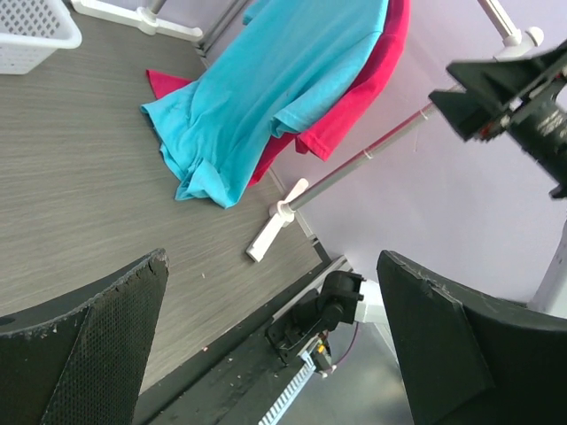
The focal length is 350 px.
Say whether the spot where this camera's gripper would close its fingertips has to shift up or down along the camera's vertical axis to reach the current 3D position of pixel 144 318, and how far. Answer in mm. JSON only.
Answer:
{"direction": "down", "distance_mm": 19}

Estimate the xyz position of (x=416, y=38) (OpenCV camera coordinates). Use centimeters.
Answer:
(29.2, -38.8, 76.0)

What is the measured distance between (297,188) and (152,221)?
44.2cm

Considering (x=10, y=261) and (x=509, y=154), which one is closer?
(x=10, y=261)

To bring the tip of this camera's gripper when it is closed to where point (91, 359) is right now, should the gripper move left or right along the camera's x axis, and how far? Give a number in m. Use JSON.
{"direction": "left", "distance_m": 0.046}

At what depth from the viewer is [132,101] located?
2.159ft

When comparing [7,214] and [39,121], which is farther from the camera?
[39,121]

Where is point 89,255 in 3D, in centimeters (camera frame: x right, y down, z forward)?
(-25.5, 5.4, 45.3)

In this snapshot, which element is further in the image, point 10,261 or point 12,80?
point 12,80

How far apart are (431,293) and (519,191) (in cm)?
77.4

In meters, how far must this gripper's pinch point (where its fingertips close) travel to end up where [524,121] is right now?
0.396

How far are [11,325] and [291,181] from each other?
0.918 metres

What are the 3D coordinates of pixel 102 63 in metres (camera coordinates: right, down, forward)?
(-0.344, -0.286, 0.651)

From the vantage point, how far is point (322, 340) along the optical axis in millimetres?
708

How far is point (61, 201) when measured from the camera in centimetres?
46.2

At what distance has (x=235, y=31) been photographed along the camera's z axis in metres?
0.965

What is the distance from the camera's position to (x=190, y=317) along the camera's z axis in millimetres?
516

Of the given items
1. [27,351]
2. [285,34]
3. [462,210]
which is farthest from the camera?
[462,210]

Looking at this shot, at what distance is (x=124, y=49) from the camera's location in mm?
721

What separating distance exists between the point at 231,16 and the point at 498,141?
750 millimetres

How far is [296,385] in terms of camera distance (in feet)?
1.950

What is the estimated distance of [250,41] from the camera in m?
0.680

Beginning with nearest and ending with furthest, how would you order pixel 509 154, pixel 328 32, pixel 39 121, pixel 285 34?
pixel 39 121 < pixel 328 32 < pixel 285 34 < pixel 509 154

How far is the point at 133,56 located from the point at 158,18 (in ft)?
0.629

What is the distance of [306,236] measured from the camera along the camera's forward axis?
872mm

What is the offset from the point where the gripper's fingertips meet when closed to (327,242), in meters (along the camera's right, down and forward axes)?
(0.123, 0.059, 0.819)

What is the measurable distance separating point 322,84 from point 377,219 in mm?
463
